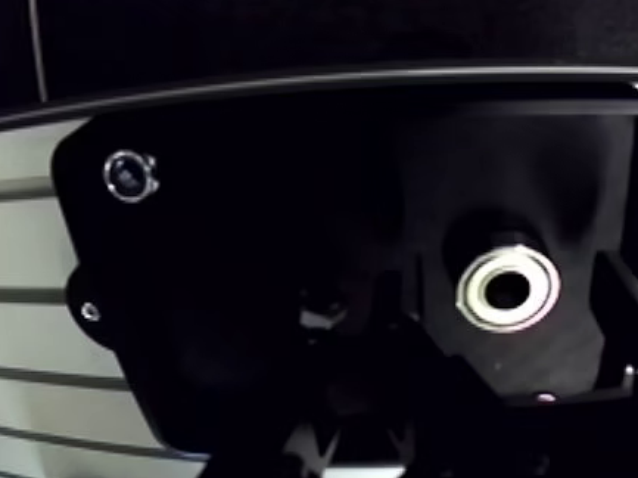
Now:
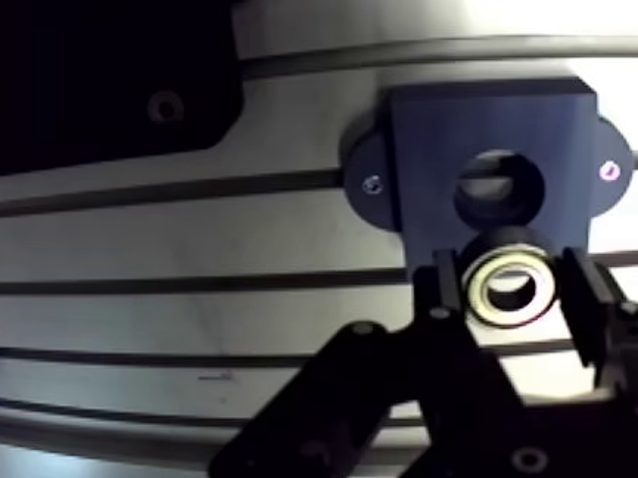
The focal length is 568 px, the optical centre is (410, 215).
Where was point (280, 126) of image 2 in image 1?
hidden
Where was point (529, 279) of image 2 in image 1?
moved
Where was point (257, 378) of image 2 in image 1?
out of view
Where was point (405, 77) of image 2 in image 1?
out of view
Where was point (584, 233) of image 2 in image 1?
out of view
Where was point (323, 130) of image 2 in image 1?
out of view
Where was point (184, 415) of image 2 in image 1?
out of view
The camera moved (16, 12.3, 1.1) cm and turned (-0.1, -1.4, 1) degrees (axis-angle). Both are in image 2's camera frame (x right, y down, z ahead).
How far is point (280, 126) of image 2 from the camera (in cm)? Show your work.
Same point in image 1: hidden, so can't triangulate
Depth ≈ 22.4 cm
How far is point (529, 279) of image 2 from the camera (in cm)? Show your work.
Same point in image 1: it moved, so can't triangulate
Depth ≈ 17.8 cm
